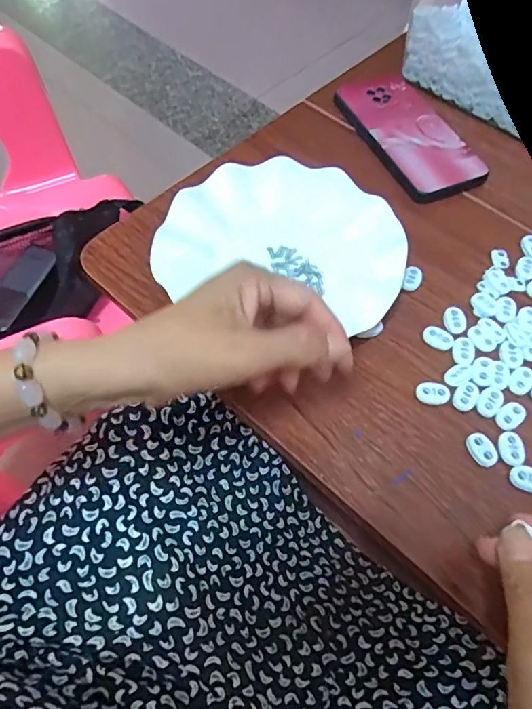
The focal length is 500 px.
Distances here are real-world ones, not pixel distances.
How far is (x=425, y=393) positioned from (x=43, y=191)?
2.144ft

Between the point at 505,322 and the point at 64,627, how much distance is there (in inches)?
15.65

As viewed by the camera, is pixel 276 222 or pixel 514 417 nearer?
pixel 514 417

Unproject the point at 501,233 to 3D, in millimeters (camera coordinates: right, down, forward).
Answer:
(202, -104, 432)

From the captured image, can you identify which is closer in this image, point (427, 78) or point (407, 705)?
point (407, 705)

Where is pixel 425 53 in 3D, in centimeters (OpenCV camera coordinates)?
(16.2, -30.5, 51.0)

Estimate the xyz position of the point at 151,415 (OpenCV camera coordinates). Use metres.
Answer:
(-0.097, 0.052, 0.427)

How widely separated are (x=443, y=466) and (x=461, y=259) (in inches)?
7.03

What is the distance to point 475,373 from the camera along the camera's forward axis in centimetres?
35.6

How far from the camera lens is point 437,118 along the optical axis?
50.2 cm

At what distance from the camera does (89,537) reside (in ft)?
1.294

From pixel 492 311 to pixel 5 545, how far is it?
415 mm

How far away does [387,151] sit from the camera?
47.2cm

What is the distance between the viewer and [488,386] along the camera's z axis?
0.352m

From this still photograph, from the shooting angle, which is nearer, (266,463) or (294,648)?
(294,648)

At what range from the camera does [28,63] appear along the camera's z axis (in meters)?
0.646

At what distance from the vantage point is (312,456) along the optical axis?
1.096 feet

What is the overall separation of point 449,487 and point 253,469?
7.94 inches

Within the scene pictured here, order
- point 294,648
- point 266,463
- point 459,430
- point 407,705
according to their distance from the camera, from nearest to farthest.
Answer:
point 459,430, point 407,705, point 294,648, point 266,463

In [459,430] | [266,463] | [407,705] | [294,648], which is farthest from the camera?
[266,463]

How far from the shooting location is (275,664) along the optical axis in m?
0.401

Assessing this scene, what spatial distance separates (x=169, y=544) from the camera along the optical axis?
0.410 m

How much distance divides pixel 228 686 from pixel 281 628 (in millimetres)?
72
